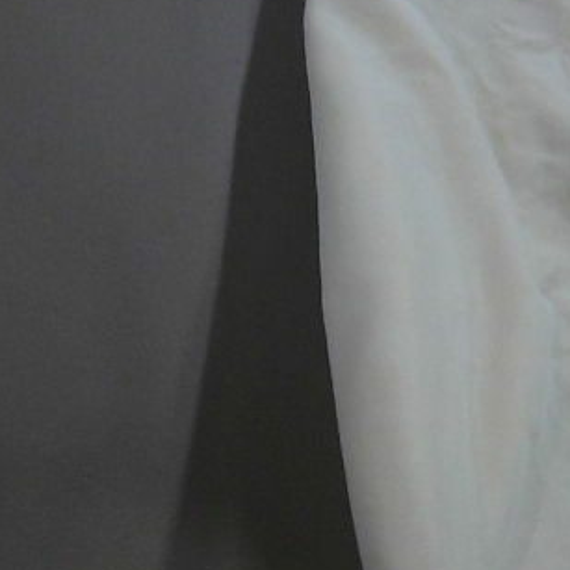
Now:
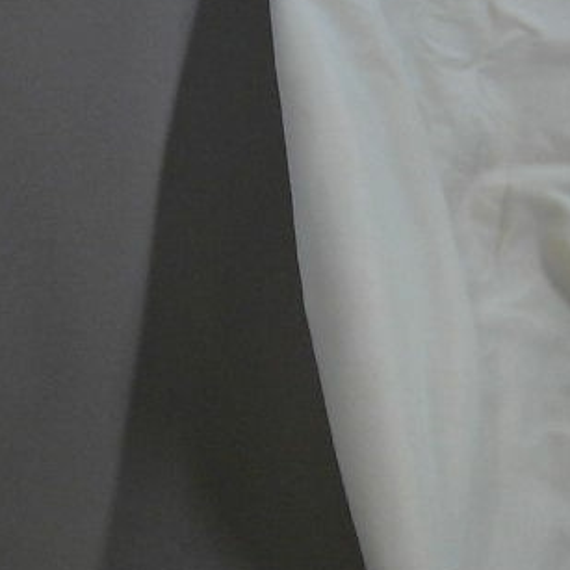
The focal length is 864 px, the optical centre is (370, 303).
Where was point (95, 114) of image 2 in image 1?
[162, 95]
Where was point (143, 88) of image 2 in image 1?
[212, 68]
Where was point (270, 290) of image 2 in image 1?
hidden
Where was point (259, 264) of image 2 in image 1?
hidden
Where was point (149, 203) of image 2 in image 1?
[218, 190]
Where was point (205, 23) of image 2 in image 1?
[275, 0]
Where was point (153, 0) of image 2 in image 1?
out of view
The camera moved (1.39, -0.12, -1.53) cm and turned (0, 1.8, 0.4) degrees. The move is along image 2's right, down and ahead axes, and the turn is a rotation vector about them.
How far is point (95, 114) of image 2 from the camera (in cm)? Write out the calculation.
Same point in image 1: (162, 95)
Lens distortion: small
Without the rotation = (162, 95) rotated by (0, -1.8, -0.4) degrees = (132, 95)
Shift in x = 132 - 95 = 37 px
Pixels from centre = 132 - 370 = -238 px
Depth = (focal length * move right - pixels from centre * move ahead) / shift = (864 * 1.39 - (-238) * (-1.53)) / 37 = (1200.96 - 364.14) / 37 = 836.82 / 37 = 22.6 cm
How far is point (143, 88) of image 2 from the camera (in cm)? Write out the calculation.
Same point in image 1: (212, 68)
Lens distortion: small
Without the rotation = (212, 68) rotated by (0, -1.8, -0.4) degrees = (182, 68)
Shift in x = 182 - 143 = 39 px
Pixels from centre = 182 - 370 = -188 px
Depth = (focal length * move right - pixels from centre * move ahead) / shift = (864 * 1.39 - (-188) * (-1.53)) / 39 = (1200.96 - 287.64) / 39 = 913.32 / 39 = 23.4 cm
